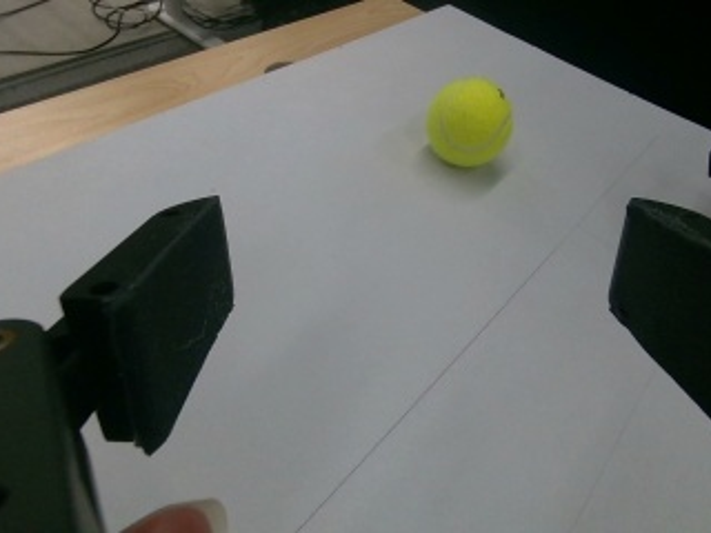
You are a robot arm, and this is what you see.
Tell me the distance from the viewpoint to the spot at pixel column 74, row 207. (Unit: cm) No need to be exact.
Looks like 31 cm.

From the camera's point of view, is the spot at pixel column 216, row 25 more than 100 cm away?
Yep.

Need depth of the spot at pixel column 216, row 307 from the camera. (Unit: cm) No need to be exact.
The depth is 10 cm.

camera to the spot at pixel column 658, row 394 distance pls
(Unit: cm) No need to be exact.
Depth: 26 cm.

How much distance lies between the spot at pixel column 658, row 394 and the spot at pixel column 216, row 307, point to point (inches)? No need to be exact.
Roughly 11 in in a straight line.

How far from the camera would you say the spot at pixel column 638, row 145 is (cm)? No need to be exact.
Maybe 43 cm.

